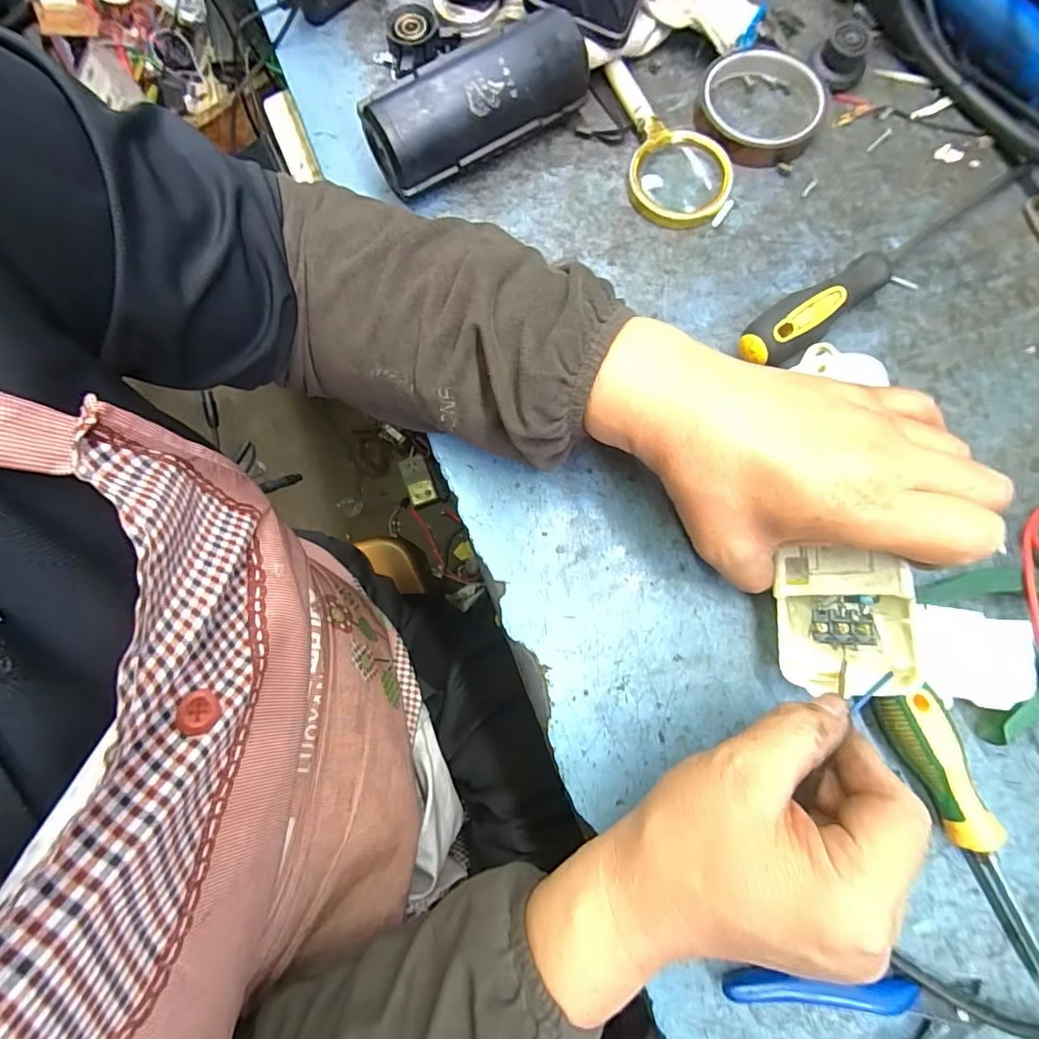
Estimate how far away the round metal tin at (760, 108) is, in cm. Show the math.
Edge pixels: (695, 106), (827, 106)
Actual span ≈ 9.4 cm
Span in the image = 827 − 695 = 132 px
Focal length ≈ 510 px
Depth = focal length × actual span ÷ span in the image = 510 × 9.4 ÷ 132 = 36.3 cm
